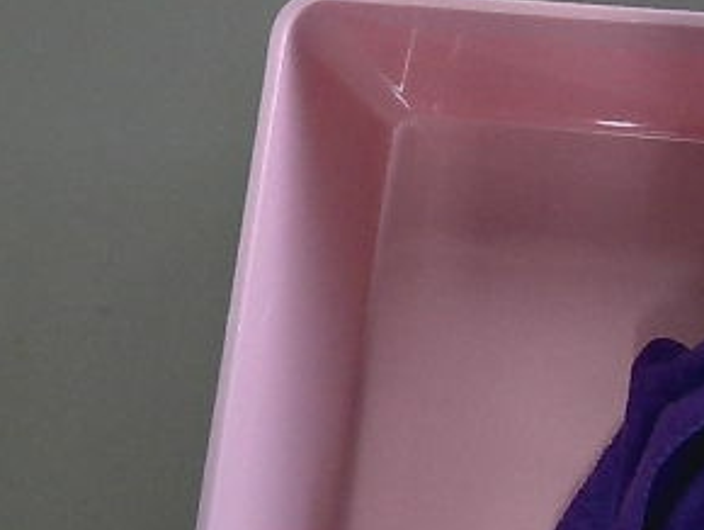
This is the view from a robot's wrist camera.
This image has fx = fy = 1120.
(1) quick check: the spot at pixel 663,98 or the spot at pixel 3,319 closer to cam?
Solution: the spot at pixel 663,98
